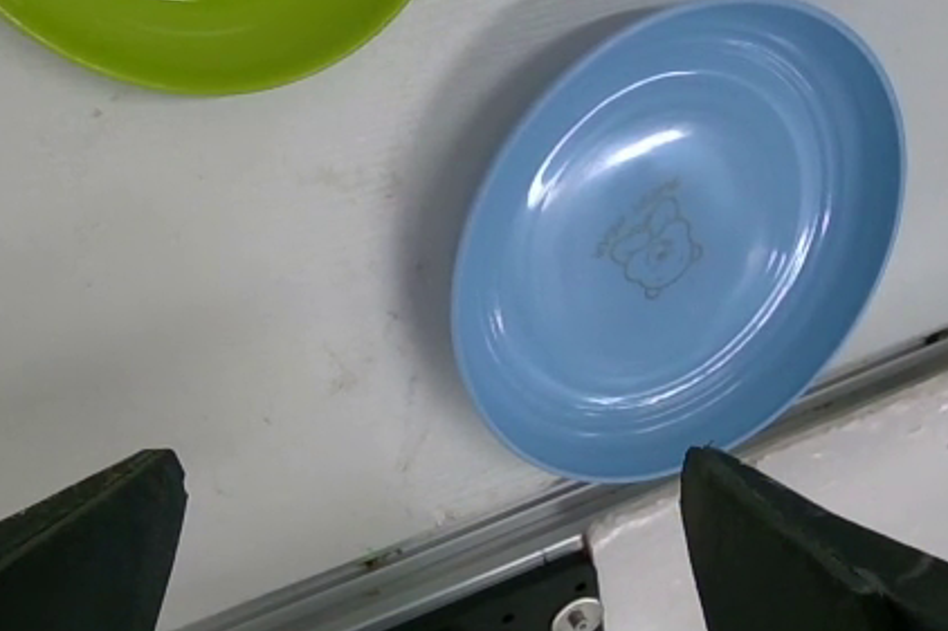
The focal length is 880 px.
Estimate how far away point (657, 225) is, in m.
0.35
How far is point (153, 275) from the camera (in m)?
0.29
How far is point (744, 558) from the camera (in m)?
0.12
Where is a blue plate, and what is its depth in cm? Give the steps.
Position in the image: (681, 230)
Edge pixels: (510, 447), (846, 28)
Apparent size = sqrt((846 - 510)^2 + (447 - 28)^2) = 537 px
Real size ≈ 19.3 cm
Depth = focal length * real size / apparent size = 880 * 19.3 / 537 = 31.6 cm
